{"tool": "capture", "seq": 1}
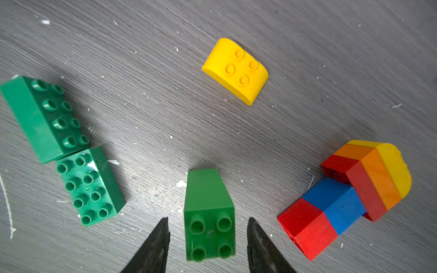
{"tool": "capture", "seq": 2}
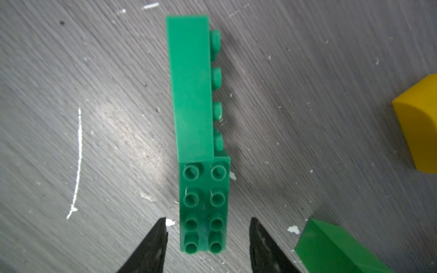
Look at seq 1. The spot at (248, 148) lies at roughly 168 millimetres from the camera.
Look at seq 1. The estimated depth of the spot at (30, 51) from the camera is 141 millimetres.
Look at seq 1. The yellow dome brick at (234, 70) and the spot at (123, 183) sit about 153 millimetres from each other.
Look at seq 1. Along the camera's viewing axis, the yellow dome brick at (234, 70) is 140 millimetres out.
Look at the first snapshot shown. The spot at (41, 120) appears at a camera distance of 120 millimetres.
